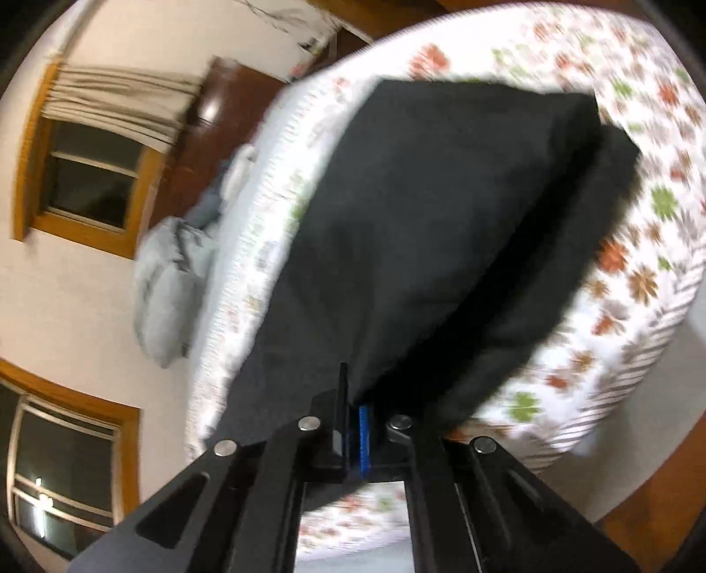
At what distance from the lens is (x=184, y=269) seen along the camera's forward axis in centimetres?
112.4

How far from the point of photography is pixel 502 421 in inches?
3.47

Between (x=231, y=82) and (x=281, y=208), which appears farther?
(x=231, y=82)

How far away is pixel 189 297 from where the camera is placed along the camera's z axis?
1185mm

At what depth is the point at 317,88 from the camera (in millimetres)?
498

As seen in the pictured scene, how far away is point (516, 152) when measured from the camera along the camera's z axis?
0.286 ft

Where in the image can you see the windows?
[88,176]

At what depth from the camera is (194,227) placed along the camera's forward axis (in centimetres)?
137.1

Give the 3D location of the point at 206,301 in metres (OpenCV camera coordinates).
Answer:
(-0.670, 0.003, 1.125)

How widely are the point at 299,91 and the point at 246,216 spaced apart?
566mm

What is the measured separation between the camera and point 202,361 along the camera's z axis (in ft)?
3.132

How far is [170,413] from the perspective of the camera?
157.8cm

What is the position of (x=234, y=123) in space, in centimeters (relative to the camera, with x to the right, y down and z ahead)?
(-77.1, -116.1, 137.6)

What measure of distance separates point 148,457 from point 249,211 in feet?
5.739

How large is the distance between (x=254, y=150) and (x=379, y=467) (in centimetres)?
137.2

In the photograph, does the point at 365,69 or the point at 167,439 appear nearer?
the point at 365,69

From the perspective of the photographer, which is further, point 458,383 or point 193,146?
point 193,146

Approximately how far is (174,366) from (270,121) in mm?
2004
